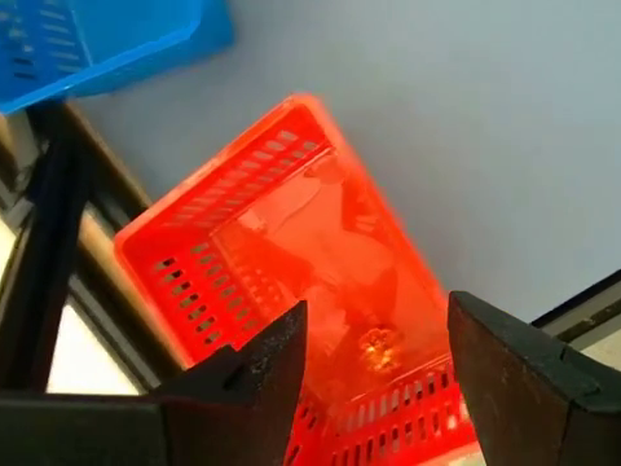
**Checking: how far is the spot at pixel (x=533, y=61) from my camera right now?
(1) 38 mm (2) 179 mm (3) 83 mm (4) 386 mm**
(2) 179 mm

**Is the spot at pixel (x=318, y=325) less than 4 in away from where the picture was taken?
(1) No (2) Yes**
(1) No

